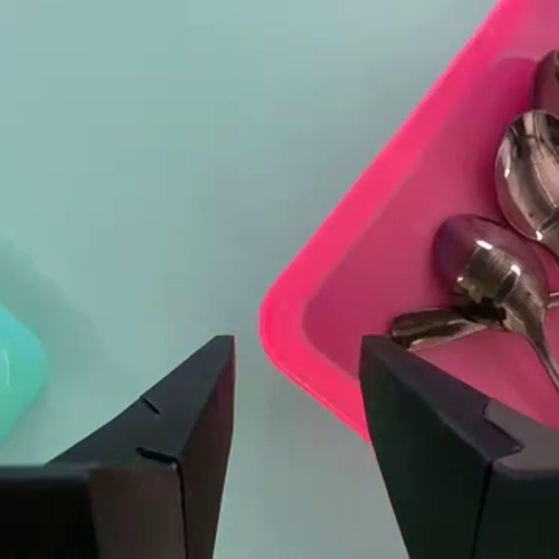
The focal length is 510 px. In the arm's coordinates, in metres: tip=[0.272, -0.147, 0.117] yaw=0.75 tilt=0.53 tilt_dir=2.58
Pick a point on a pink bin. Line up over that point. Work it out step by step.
Pink bin: at (390, 218)
Going straight down, the gripper lands at: (325, 361)
Gap right in the image ≈ 0.030 m
Gap up in the image ≈ 0.063 m
Image right, in the arm's axes = (cos(yaw), sin(yaw)) = (cos(0.75), sin(0.75)) = (0.732, 0.682)
Image up, in the arm's axes = (-sin(yaw), cos(yaw)) = (-0.682, 0.732)
Move = gap right · image right + gap up · image up = 0.030 · (0.732, 0.682) + 0.063 · (-0.682, 0.732) = (-0.021, 0.067) m
Goal = tip + move = (0.272, -0.147) + (-0.021, 0.067) = (0.251, -0.080) m
Distance to move = √((-0.021)² + 0.067²) = 0.070 m
Lined up already (within 0.02 m)? 0.070 ≥ 0.02, so no
